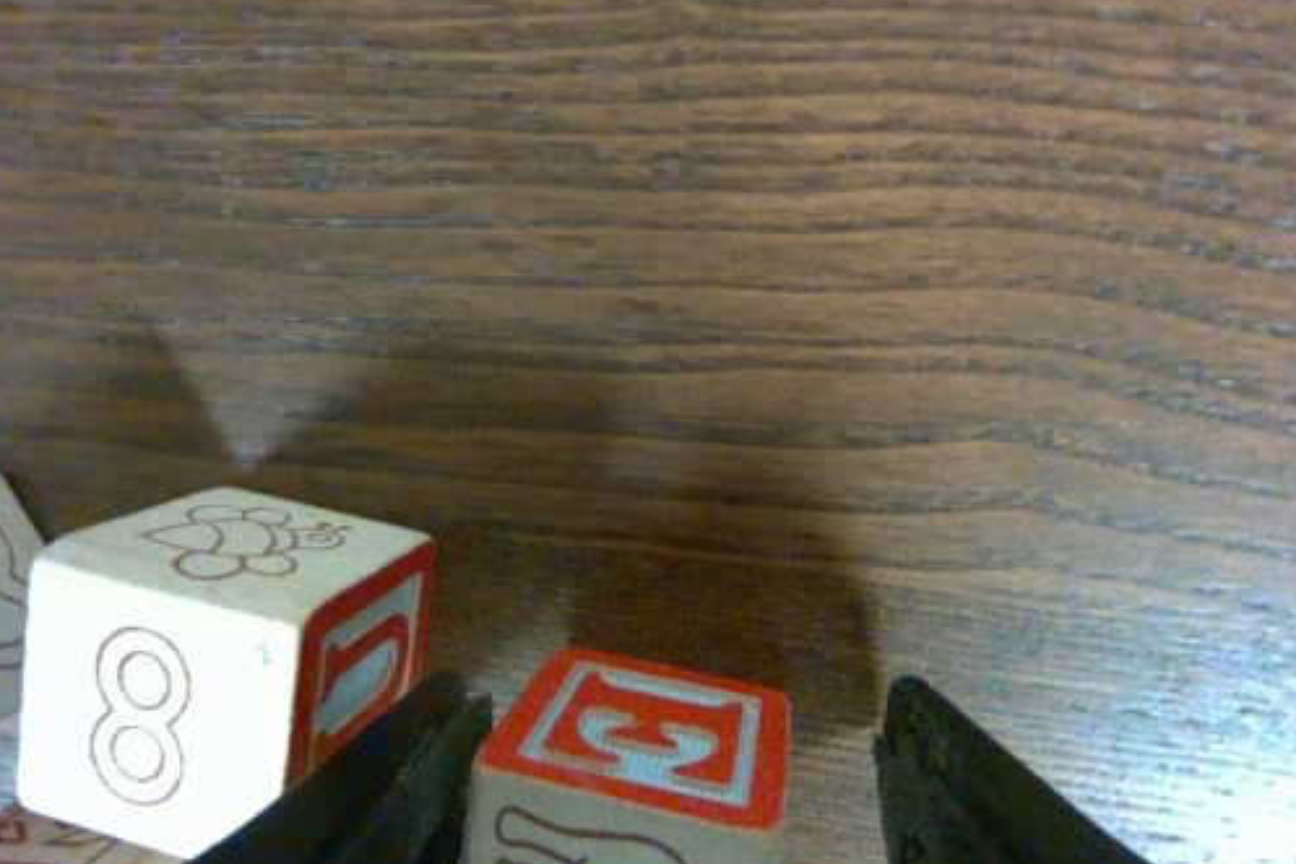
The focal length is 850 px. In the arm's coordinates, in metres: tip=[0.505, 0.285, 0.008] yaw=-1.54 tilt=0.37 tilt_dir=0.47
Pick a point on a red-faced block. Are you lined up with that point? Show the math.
Red-faced block: pixel (631, 776)
Spot straight below the gripper: (670, 718)
Offset right in the image: about 0.000 m
Offset up in the image: about 0.003 m
Image right, in the arm's axes = (cos(yaw), sin(yaw)) = (cos(-1.54), sin(-1.54)) = (0.031, -1.000)
Image up, in the arm's axes = (-sin(yaw), cos(yaw)) = (1.000, 0.031)
Move = offset right * image right + offset up * image up = 0.000 * (0.031, -1.000) + 0.003 * (1.000, 0.031) = (0.003, 0.000) m
New position = tip + move = (0.505, 0.285) + (0.003, 0.000) = (0.508, 0.285) m
Distance to move = sqrt(0.003^2 + 0.000^2) = 0.003 m
Lined up (within 0.02 m)? 0.003 < 0.02, so yes
